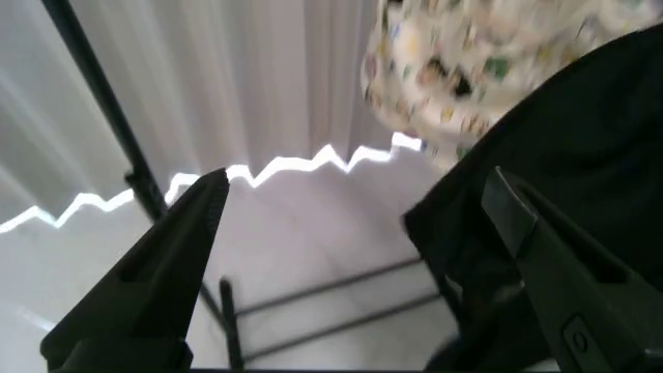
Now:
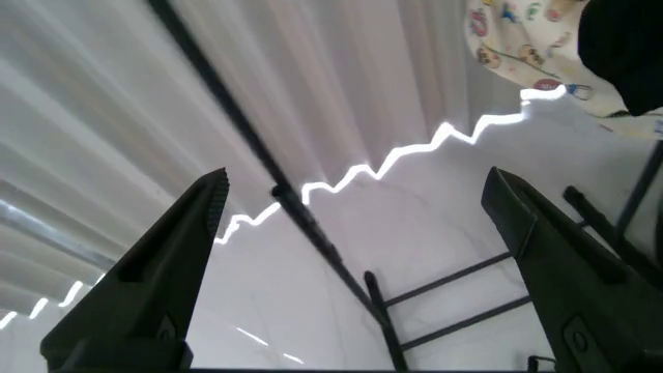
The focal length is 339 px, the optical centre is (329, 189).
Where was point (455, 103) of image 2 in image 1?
[339, 127]
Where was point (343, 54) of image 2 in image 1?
[245, 56]
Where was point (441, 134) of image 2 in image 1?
[322, 156]
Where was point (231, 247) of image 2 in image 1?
[65, 230]
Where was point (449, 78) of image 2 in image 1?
[339, 108]
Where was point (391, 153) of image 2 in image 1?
[272, 162]
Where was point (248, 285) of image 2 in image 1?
[79, 279]
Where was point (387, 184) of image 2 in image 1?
[262, 195]
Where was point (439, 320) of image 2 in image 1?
[285, 334]
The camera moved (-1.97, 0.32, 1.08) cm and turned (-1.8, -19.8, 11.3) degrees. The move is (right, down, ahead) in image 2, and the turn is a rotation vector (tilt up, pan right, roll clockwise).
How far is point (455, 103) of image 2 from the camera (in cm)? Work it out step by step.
Same point in image 1: (339, 127)
Lens distortion: small
With the camera's turn undone = (339, 127) rotated by (1.8, 19.8, -11.3) degrees = (447, 98)
Disparity in x = 447 - 455 = -8 px, too small to triangulate
Estimated depth ≈ 134.8 cm
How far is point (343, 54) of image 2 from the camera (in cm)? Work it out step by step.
Same point in image 1: (245, 56)
Lens distortion: small
With the camera's turn undone = (245, 56) rotated by (1.8, 19.8, -11.3) degrees = (338, 56)
Disparity in x = 338 - 343 = -5 px, too small to triangulate
Estimated depth ≈ 113.9 cm
